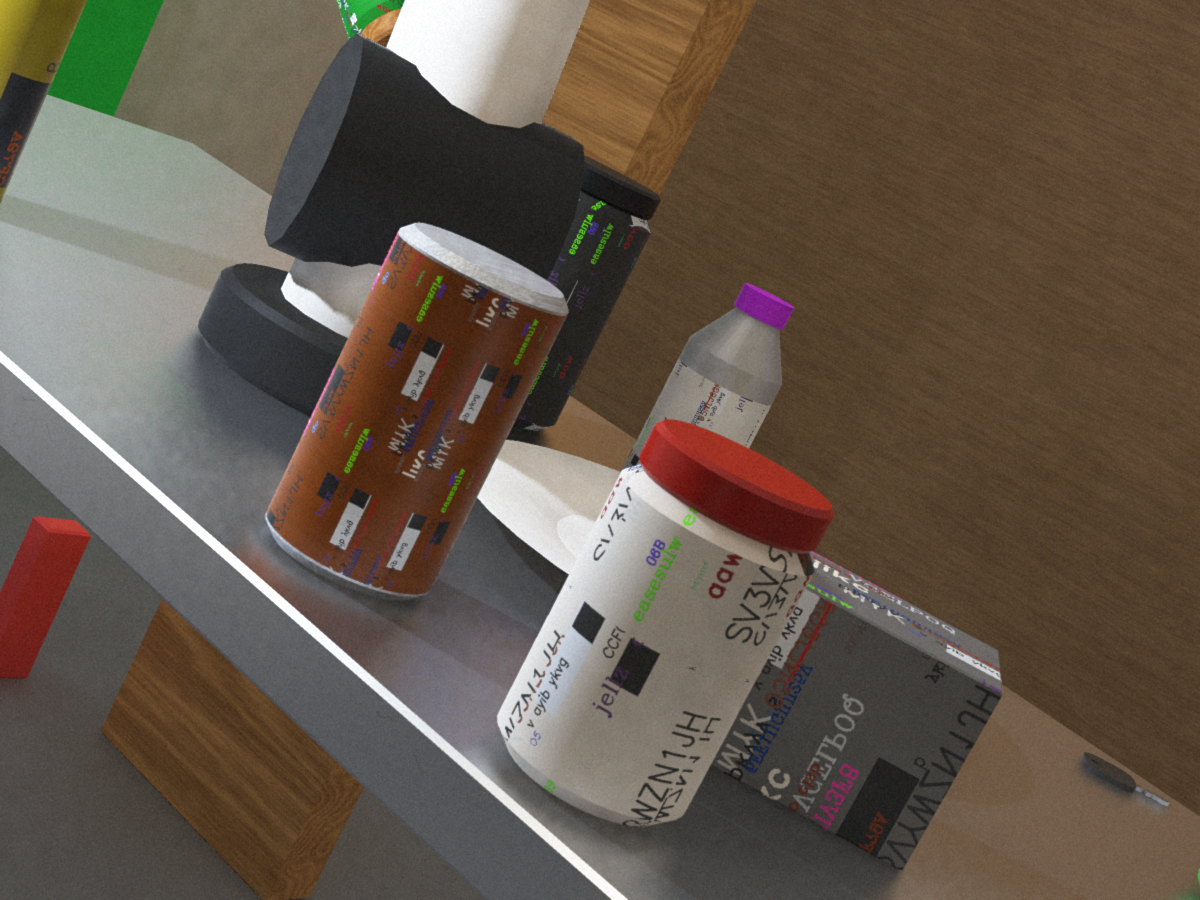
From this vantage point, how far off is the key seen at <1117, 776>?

912 mm

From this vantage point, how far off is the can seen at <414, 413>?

627 mm

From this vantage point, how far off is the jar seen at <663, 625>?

539 mm

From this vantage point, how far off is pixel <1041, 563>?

4006 mm

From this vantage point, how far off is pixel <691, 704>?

547 mm

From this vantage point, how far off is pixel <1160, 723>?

3859 mm

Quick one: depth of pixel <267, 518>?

657 mm

